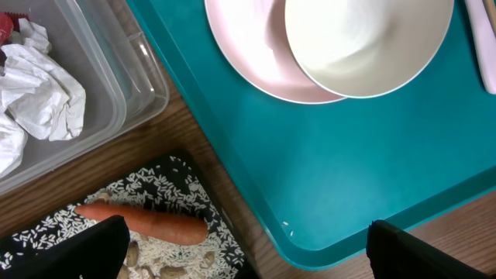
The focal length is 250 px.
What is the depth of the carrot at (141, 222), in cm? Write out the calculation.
True size ≈ 13.0 cm
Opposite edges: (75, 209), (206, 235)
Size in the image = √((206 − 75)² + (235 − 209)²) = 134 px
Distance from the camera = focal length × true size / size in the image = 250 × 13.0 / 134 = 24.3 cm
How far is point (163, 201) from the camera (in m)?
0.266
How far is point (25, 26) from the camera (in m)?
0.197
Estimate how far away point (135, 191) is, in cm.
26.2
